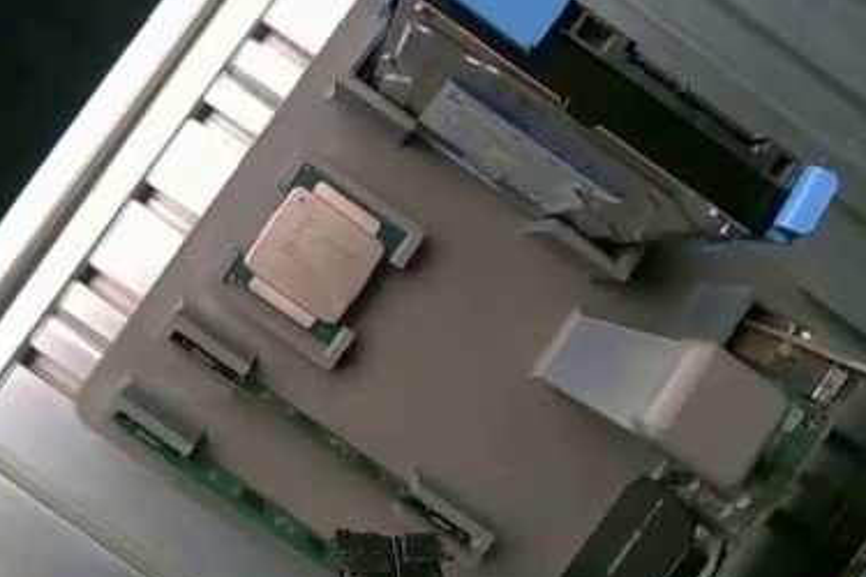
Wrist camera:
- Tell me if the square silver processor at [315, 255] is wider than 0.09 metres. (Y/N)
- N.
